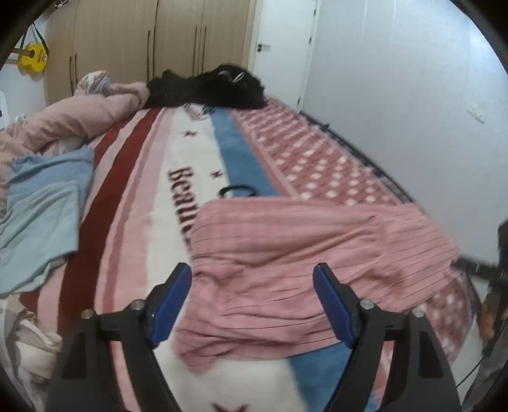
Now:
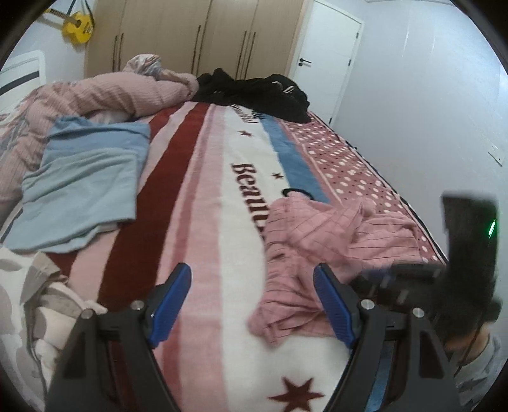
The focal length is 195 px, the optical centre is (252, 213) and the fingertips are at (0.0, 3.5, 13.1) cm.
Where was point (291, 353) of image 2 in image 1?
[221, 378]
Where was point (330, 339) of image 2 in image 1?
[267, 362]
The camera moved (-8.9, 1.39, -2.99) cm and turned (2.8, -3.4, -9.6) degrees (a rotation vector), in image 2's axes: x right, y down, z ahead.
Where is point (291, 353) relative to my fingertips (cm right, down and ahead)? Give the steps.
Match in image 1: (221, 378)
Lens distortion: too large to triangulate
Depth ≈ 15.9 cm
Right of the camera ≈ 4.0 cm
Down from the camera ≈ 14.4 cm
Offset = (right, down, depth) − fingertips = (4.0, 14.4, 15.9) − (0.0, 3.5, 13.1) = (4.0, 10.9, 2.8) cm
Between the fingers? no
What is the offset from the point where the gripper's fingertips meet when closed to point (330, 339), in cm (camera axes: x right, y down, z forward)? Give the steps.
Match in image 1: (267, 362)
Lens distortion: too large to triangulate
Depth ≈ 17.3 cm
Right of the camera ≈ 8.8 cm
Down from the camera ≈ 14.2 cm
Offset = (right, down, depth) − fingertips = (8.8, 14.2, 17.3) − (0.0, 3.5, 13.1) = (8.8, 10.7, 4.2) cm
Between the fingers? no
